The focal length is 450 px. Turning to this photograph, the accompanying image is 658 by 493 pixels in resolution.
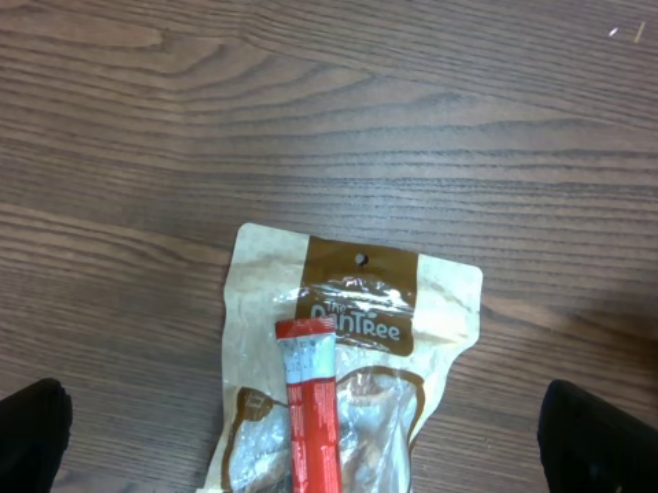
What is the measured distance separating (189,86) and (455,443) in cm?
28.3

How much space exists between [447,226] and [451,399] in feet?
0.366

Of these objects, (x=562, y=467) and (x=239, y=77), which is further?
(x=239, y=77)

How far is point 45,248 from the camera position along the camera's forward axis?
26.5cm

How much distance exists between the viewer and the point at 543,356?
0.296m

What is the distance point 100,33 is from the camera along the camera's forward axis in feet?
0.855

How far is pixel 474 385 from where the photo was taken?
29.3 cm

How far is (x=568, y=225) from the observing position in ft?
0.960

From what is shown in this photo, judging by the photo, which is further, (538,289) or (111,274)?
(538,289)

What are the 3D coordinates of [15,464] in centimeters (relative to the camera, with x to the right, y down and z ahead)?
(-5.7, 4.0, 7.7)

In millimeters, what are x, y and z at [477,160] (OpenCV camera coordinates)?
(93, -54, 285)

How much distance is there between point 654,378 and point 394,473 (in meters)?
0.184

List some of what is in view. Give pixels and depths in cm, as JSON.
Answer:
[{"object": "snack bag", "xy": [347, 363], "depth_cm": 25.8}]

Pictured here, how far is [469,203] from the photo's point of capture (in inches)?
11.27

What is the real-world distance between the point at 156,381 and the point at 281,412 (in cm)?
8.4

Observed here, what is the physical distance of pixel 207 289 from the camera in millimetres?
275

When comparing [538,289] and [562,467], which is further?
[538,289]

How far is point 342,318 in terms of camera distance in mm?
258
